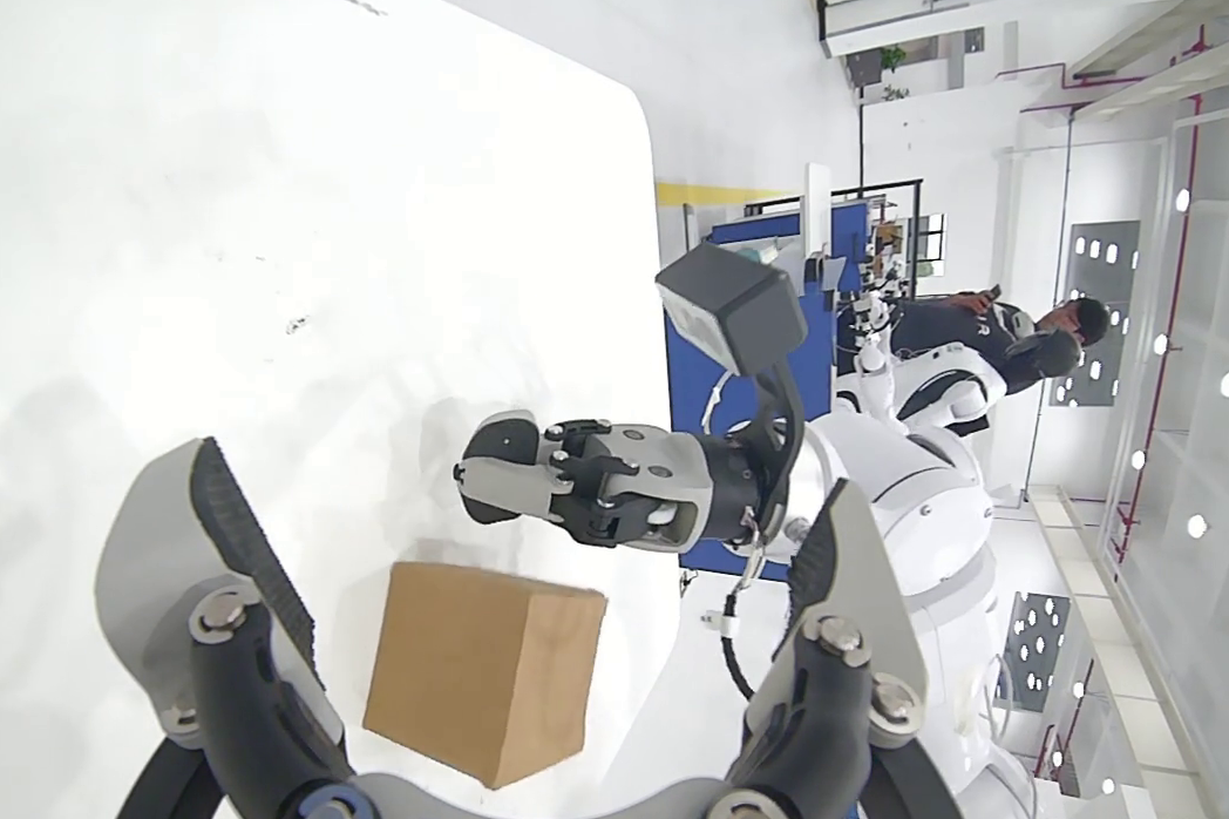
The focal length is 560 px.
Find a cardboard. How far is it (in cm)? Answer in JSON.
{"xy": [486, 660], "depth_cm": 24.5}
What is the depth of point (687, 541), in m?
0.268
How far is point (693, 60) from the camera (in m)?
2.646
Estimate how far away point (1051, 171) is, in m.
5.506
